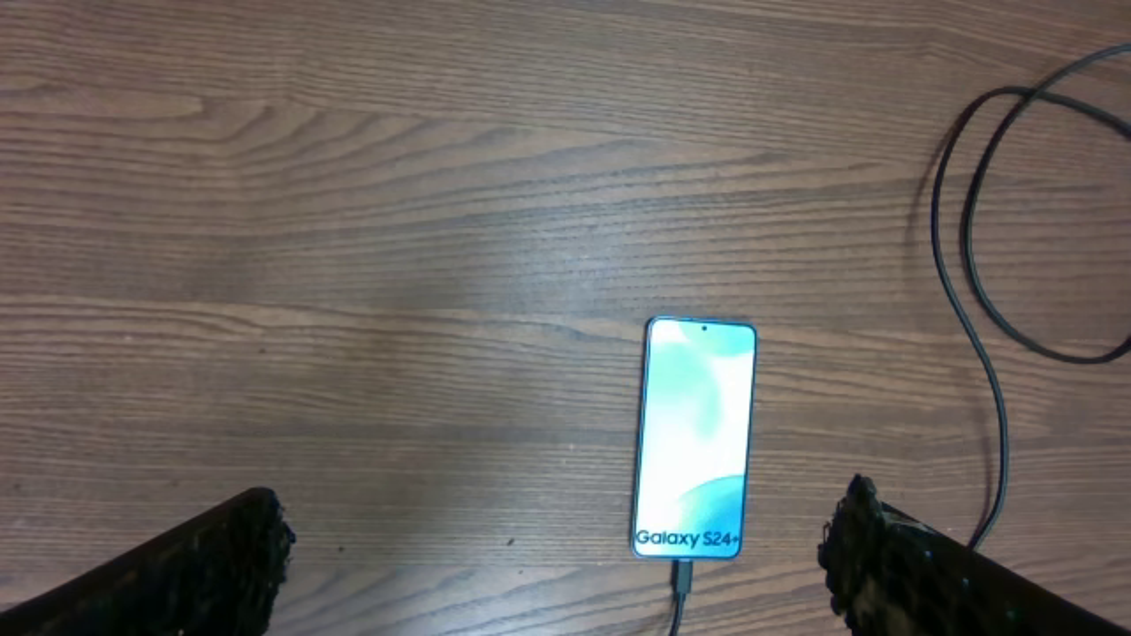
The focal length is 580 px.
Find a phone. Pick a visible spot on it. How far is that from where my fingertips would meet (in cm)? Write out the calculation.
Where the fingertips would meet: at (561, 521), depth ≈ 9.5 cm
Phone: at (700, 352), depth ≈ 37.7 cm
Ahead = object depth - fingertip depth = 37.7 - 9.5 = 28.2 cm
Right of the fingertips ≈ 8.9 cm
Down from the fingertips ≈ -1.2 cm
Straight-line distance = √(ahead² + right² + down²) = √(28.2² + 8.9² + (-1.2)²) = 29.6 cm
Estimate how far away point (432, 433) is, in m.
0.36
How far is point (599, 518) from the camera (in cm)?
37.7
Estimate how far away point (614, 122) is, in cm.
37.8
